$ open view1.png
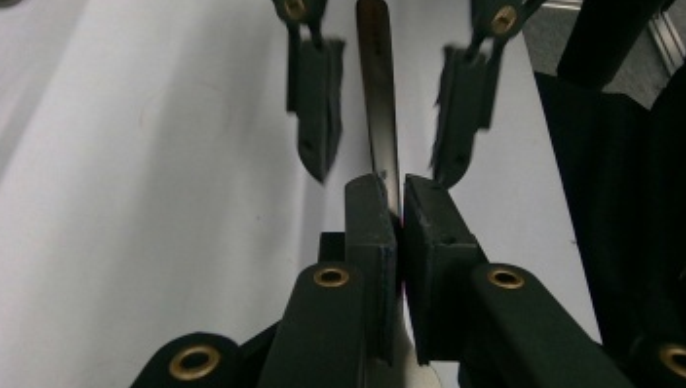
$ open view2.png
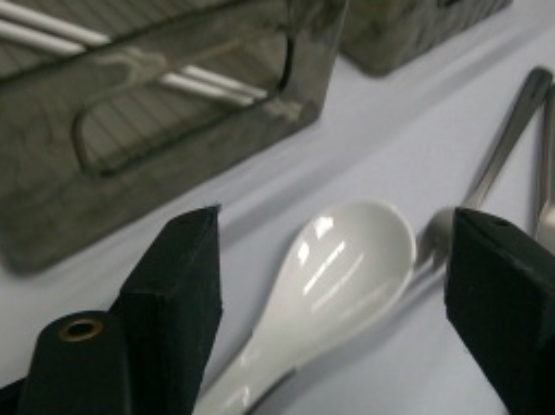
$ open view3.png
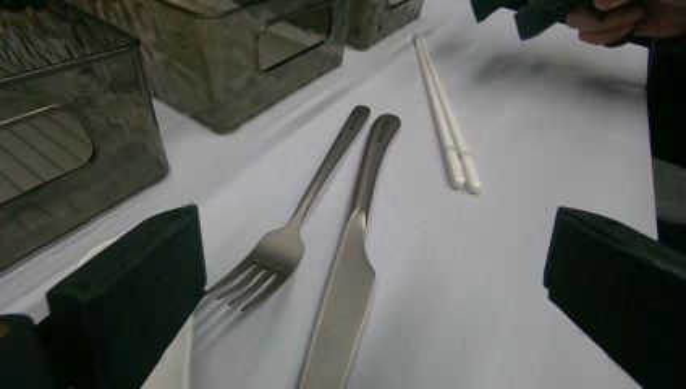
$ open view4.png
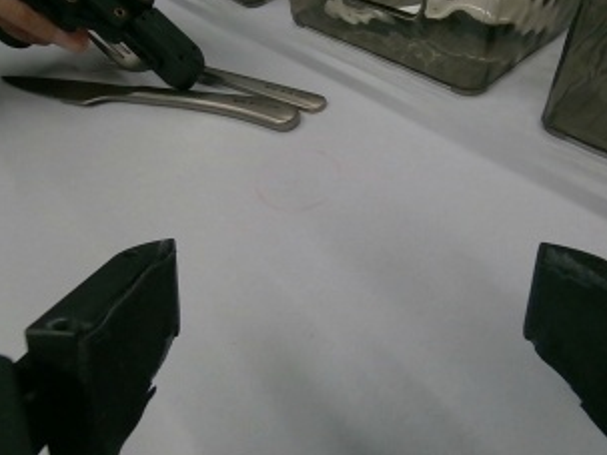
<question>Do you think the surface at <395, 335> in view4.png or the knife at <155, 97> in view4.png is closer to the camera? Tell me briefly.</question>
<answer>the surface at <395, 335> in view4.png</answer>
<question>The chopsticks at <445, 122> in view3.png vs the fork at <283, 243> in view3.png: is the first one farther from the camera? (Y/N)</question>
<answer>Y</answer>
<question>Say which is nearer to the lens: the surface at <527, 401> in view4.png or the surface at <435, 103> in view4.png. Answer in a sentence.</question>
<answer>That would be the surface at <527, 401> in view4.png.</answer>
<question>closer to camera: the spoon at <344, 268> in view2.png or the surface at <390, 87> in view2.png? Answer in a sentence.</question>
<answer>That's the spoon at <344, 268> in view2.png.</answer>
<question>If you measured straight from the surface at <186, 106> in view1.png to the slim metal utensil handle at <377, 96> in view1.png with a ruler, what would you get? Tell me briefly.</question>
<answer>~9.9 cm</answer>
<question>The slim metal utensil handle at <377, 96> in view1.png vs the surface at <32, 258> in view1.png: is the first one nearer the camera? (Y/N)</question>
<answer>Y</answer>
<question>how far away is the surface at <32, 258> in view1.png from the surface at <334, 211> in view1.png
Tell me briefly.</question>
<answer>roughly 11.3 cm</answer>
